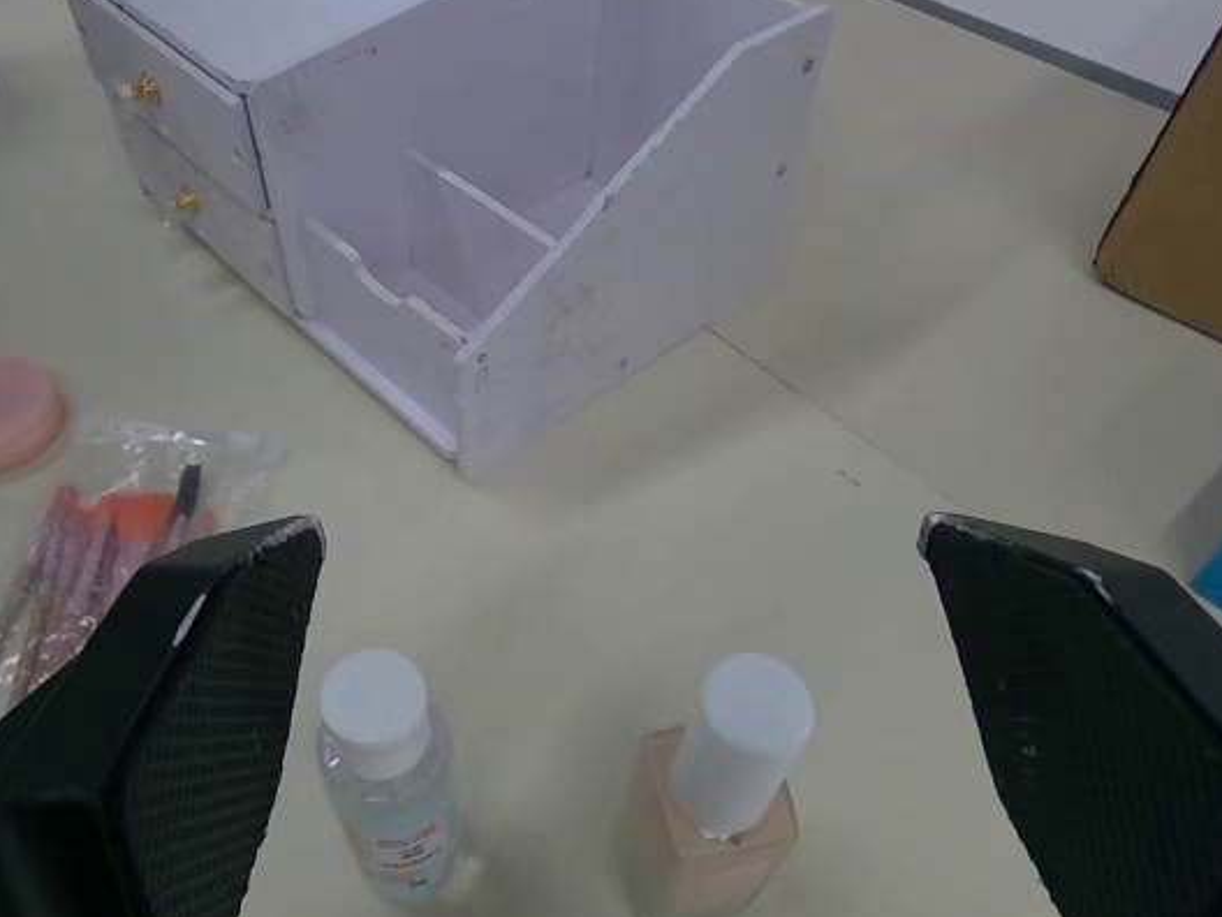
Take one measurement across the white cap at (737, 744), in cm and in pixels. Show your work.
Real size ~ 2.1 cm
Edges: (693, 723), (788, 770)
Size in the image = sqrt((788 - 693)**2 + (770 - 723)**2) = 106 px
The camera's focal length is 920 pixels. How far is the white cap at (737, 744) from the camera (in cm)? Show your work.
Depth = focal length * real size / size in the image = 920 * 2.1 / 106 = 18.2 cm
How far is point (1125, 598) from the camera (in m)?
0.071
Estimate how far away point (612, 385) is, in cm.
39.0
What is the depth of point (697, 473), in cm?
36.5
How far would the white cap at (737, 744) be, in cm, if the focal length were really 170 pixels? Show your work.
Depth = focal length * real size / size in the image = 170 * 2.1 / 106 = 3.4 cm
